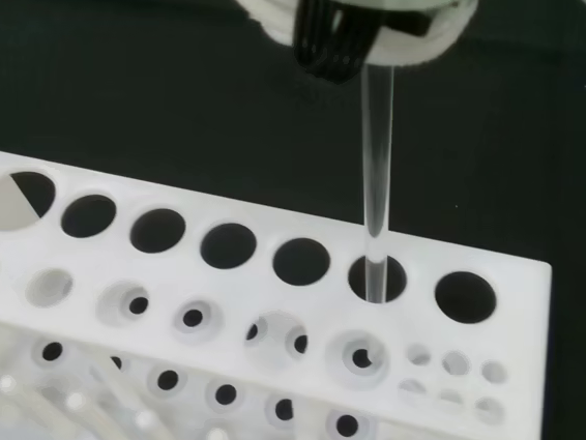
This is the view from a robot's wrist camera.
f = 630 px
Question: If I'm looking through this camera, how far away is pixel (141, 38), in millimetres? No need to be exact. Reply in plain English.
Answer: Somewhere near 426 mm.

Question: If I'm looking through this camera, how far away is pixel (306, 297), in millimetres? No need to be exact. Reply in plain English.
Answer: Somewhere near 226 mm.

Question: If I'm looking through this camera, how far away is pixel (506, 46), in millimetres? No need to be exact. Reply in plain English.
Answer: Somewhere near 415 mm.

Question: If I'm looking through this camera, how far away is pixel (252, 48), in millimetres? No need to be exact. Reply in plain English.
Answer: Somewhere near 419 mm.

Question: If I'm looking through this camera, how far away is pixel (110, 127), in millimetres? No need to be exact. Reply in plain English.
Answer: Somewhere near 385 mm.

